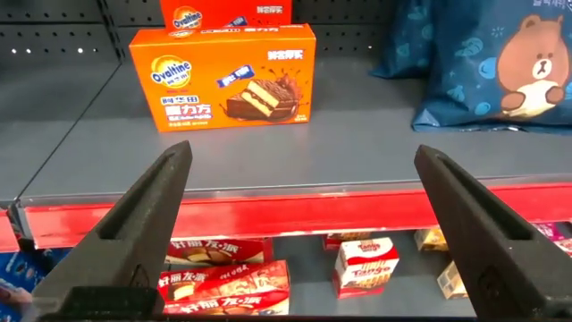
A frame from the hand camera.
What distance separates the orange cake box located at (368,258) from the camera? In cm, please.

About 54.8 cm.

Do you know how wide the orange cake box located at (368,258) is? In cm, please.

About 12.2 cm.

